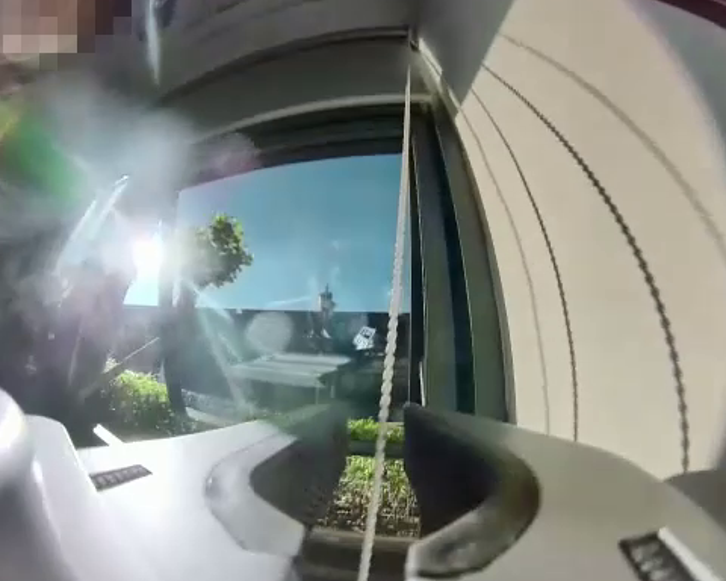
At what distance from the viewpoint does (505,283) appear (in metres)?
0.20

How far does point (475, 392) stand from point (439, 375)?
0.04m

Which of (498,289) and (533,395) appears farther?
(498,289)

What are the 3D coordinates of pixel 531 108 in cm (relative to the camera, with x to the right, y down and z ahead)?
(12.8, -14.1, 12.1)

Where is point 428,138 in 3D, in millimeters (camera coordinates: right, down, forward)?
(125, -295, 383)

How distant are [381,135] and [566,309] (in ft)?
1.70

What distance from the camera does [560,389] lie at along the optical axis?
110 millimetres

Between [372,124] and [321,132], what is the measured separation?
123 mm

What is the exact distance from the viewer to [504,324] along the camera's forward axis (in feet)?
0.64

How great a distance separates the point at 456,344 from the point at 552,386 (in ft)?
0.38

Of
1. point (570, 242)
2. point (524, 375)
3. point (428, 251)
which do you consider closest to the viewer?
point (570, 242)

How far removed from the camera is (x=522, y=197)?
15.8 cm

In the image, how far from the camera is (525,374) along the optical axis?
0.500ft

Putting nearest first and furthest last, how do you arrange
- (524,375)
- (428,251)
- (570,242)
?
(570,242)
(524,375)
(428,251)

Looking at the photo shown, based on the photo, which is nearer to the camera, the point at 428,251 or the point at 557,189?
the point at 557,189

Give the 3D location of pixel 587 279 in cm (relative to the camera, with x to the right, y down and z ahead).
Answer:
(12.4, -0.6, 9.4)

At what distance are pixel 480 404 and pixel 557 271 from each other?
13.3 centimetres

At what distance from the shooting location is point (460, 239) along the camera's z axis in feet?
0.83

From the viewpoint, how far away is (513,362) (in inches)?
6.80

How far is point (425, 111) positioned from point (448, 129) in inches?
5.36

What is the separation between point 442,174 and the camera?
0.33m

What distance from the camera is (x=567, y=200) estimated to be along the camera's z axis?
0.343 ft

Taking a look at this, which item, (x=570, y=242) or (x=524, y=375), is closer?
(x=570, y=242)
